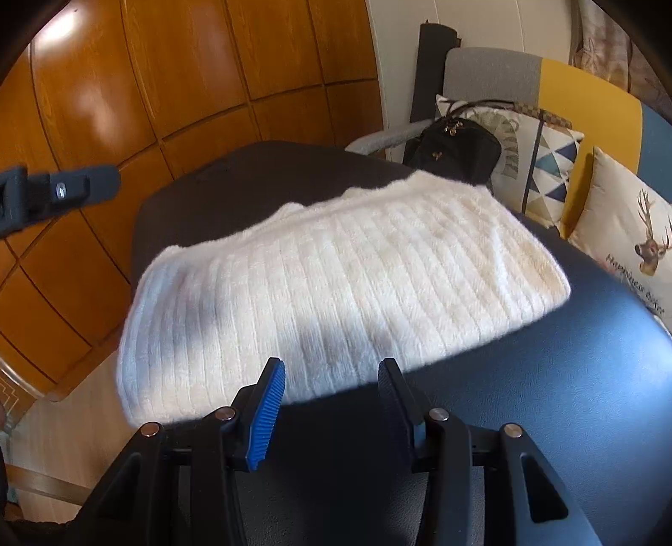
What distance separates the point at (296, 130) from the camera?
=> 43.3 in
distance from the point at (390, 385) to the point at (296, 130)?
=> 49.7 in
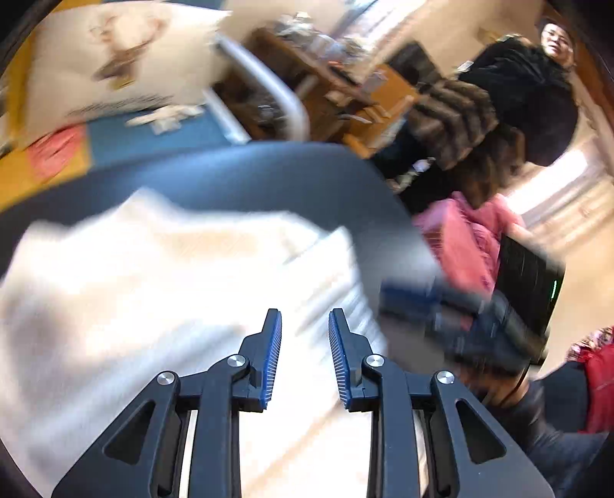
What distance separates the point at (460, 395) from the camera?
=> 2.4 in
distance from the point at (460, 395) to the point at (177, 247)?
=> 8.1 in
